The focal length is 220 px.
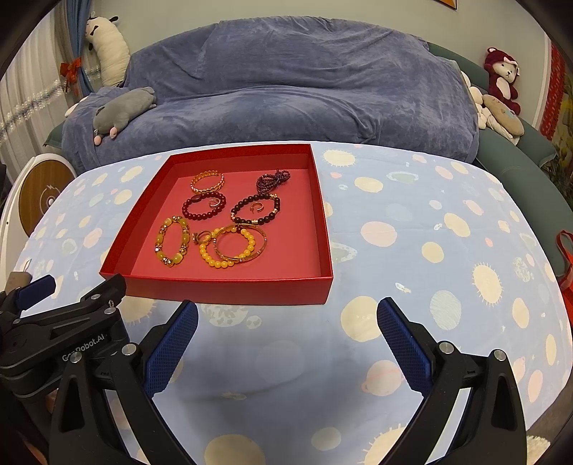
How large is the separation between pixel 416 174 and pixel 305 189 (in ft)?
0.748

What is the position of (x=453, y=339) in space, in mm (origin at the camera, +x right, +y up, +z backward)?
(174, -104, -168)

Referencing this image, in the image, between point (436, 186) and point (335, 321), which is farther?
point (436, 186)

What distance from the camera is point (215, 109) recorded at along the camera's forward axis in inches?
31.04

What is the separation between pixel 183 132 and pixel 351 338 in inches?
36.58

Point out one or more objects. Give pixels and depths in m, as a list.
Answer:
- red shallow box (222, 292): 0.185 m

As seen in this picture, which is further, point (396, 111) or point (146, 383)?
point (396, 111)

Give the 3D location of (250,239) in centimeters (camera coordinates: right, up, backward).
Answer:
(-4.3, 0.2, -25.5)

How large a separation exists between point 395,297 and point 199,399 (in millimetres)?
215

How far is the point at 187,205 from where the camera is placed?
0.998 feet

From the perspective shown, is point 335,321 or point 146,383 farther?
point 335,321

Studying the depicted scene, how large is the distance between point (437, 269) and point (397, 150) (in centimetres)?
31.0

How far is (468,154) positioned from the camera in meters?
0.763

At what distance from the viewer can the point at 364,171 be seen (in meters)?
0.360

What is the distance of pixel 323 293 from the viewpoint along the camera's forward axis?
187mm

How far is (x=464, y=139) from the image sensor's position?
0.737 meters

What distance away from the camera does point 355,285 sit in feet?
0.723

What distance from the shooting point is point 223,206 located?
30.0 cm
